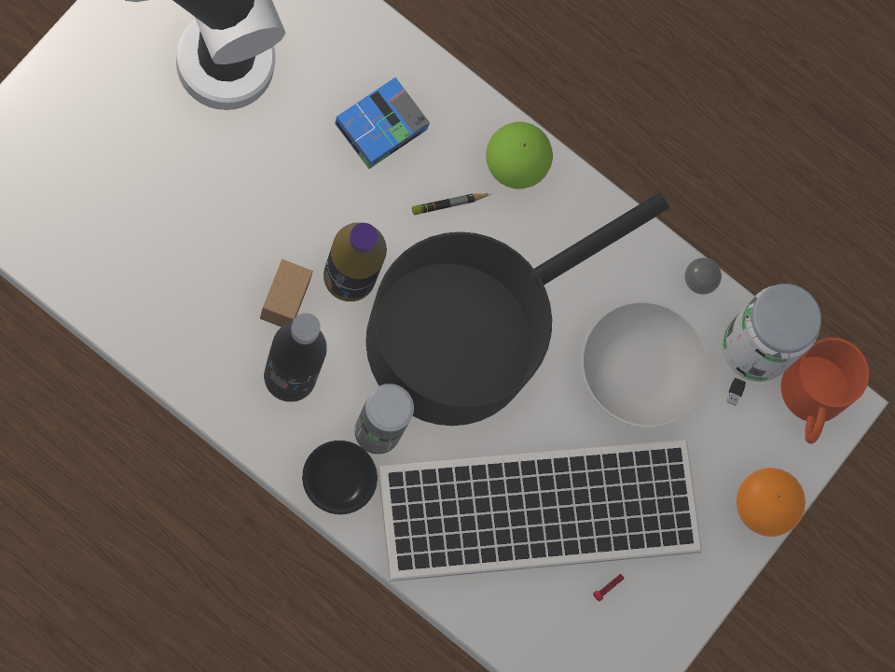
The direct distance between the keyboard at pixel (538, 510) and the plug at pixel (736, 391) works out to 28 centimeters.
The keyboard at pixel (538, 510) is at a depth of 298 centimeters.
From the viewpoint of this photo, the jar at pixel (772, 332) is 293 centimeters away.
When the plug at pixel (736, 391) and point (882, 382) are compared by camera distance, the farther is point (882, 382).
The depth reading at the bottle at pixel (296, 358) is 283 centimeters.
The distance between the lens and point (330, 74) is 309 centimeters.
